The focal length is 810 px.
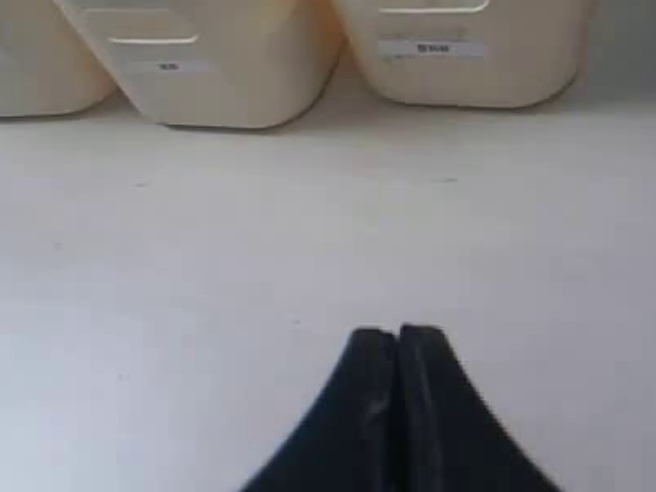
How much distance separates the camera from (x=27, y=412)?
493 millimetres

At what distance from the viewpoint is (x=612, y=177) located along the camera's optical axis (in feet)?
1.545

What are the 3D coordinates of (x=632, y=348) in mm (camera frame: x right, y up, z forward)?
(153, -52, 404)

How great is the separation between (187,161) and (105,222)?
0.069 meters

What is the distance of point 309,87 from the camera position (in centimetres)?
56.6

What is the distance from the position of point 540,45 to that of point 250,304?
9.27 inches

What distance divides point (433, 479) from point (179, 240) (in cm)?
47.4

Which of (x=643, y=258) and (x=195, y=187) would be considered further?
(x=195, y=187)

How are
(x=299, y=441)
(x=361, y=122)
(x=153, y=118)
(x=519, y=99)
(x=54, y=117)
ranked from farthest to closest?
(x=54, y=117), (x=153, y=118), (x=361, y=122), (x=519, y=99), (x=299, y=441)

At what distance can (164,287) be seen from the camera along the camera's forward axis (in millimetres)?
520

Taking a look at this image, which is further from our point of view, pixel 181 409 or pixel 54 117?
pixel 54 117

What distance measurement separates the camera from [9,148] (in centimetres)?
65.4

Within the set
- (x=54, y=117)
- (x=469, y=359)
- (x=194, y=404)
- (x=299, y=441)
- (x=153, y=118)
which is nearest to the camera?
(x=299, y=441)

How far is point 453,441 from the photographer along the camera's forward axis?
0.086 meters

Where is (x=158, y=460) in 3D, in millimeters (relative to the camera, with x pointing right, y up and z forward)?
(-87, -111, 448)

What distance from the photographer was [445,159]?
51.7cm

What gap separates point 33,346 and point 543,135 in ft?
1.123

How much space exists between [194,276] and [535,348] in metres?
0.218

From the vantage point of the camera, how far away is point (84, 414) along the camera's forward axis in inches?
18.92

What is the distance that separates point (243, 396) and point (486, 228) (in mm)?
167

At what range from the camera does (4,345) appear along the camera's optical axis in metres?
0.531

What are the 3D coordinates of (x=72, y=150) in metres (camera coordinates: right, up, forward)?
(-0.192, 0.074, 0.632)

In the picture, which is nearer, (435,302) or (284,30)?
(435,302)
